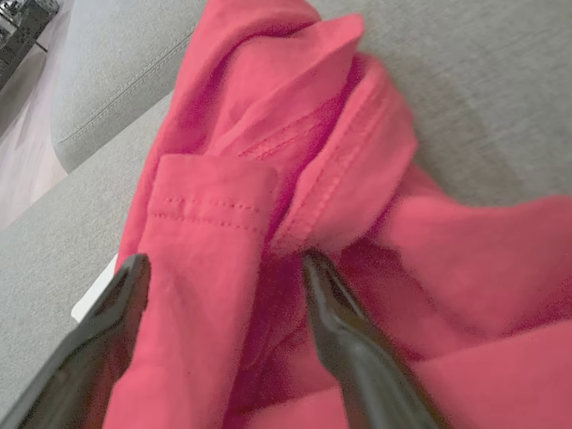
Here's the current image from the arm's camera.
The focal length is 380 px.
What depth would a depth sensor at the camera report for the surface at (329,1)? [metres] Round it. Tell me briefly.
0.22 m or so.
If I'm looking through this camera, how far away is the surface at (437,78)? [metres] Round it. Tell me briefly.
0.15 m from the camera.
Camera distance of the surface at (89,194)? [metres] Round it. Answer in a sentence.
That's 0.26 m.
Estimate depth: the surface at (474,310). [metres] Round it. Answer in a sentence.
It's about 0.11 m away.
